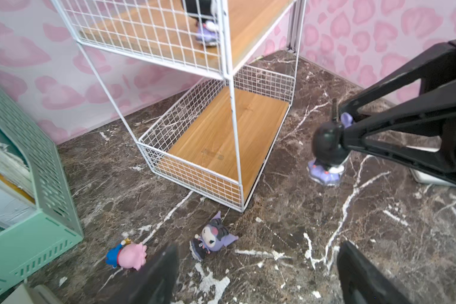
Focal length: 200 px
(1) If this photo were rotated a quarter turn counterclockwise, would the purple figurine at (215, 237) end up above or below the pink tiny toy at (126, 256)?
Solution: above
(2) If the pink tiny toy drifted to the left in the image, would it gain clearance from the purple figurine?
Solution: yes
